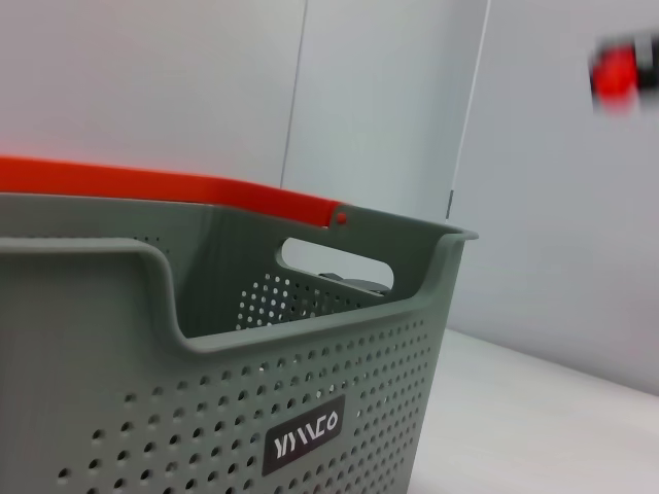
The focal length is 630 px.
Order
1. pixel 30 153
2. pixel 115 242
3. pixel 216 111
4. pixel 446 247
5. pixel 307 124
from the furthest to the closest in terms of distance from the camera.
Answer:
pixel 307 124, pixel 216 111, pixel 30 153, pixel 446 247, pixel 115 242

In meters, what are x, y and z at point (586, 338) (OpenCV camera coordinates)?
(0.355, 0.117, 0.853)

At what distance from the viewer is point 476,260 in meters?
0.929

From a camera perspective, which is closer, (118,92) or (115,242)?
(115,242)

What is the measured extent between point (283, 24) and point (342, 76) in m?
0.104

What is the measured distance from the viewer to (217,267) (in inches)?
21.42

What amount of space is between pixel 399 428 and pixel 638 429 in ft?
1.340

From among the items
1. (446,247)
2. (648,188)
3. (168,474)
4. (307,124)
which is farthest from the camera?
(648,188)

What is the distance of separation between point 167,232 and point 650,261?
617 mm

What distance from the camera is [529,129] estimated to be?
0.873m

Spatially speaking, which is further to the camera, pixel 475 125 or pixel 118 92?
pixel 475 125

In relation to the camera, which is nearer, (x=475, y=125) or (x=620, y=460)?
(x=620, y=460)

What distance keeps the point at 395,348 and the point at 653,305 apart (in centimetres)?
59.6

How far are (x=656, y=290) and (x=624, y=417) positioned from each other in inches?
7.70

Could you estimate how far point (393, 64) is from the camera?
2.402 ft

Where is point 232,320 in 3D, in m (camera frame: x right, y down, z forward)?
(-0.079, 0.060, 0.545)

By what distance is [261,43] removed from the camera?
0.562 meters

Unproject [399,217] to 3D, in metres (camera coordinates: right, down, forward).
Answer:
(0.056, -0.025, 0.460)

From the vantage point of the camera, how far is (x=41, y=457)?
18.7cm

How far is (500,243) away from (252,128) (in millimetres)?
471

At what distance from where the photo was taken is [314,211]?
20.03 inches

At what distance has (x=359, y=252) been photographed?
48.0 cm

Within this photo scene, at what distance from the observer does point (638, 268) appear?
2.667 feet
